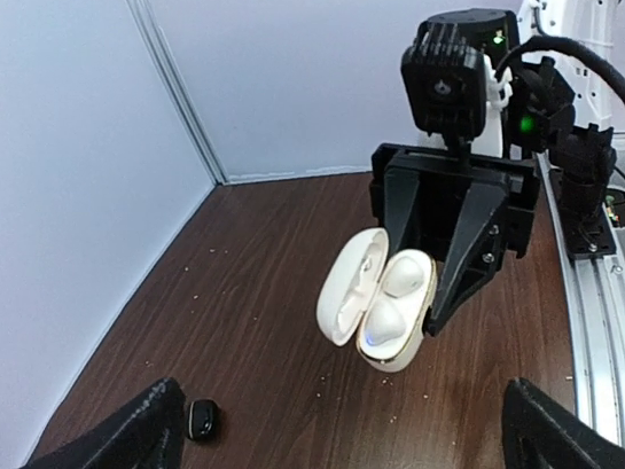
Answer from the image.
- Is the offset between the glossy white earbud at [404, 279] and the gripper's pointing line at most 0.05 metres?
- Yes.
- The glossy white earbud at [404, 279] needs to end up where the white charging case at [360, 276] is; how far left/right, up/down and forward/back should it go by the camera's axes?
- Left by 0.019 metres, up by 0.002 metres and back by 0.001 metres.
